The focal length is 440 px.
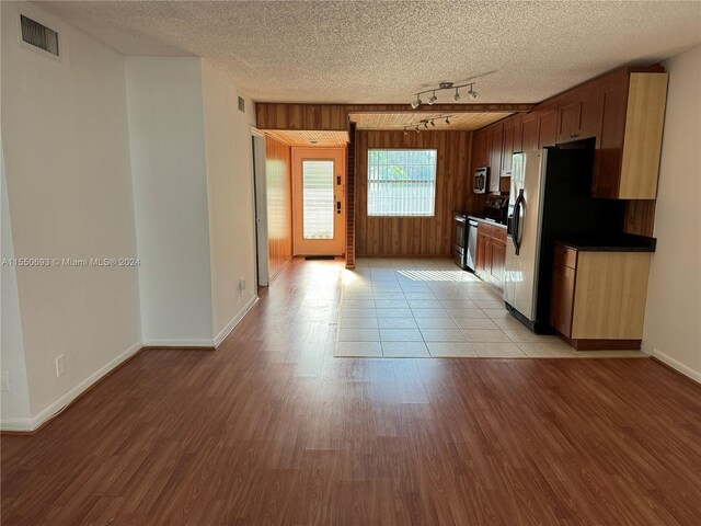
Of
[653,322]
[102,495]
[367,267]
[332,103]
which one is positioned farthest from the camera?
[367,267]

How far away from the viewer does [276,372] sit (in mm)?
3348

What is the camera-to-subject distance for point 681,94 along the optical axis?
3328mm

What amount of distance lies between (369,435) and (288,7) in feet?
8.13

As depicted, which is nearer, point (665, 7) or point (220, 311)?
point (665, 7)

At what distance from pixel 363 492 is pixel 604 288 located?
2.85 metres

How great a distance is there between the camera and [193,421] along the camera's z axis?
264cm

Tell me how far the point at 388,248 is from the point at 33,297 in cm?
669

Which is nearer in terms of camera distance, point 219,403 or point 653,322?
point 219,403

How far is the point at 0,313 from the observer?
92.9 inches

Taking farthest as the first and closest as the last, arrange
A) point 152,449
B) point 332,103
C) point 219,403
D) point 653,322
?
1. point 332,103
2. point 653,322
3. point 219,403
4. point 152,449

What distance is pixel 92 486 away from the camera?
205 centimetres

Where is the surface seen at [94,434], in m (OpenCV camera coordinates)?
(-1.46, 0.98, 2.48)

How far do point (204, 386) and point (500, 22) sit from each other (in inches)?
123

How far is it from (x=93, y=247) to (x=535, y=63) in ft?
12.1

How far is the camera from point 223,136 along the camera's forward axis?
4.07 meters

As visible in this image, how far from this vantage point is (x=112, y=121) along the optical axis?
3.29 meters

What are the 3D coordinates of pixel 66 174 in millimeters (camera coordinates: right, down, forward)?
(-1790, -555, 2740)

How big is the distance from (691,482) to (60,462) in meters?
3.13

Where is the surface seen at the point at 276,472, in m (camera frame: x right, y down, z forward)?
(-0.37, 1.04, 2.16)

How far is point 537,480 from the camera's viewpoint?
6.93ft

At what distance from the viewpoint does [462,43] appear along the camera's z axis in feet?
10.2
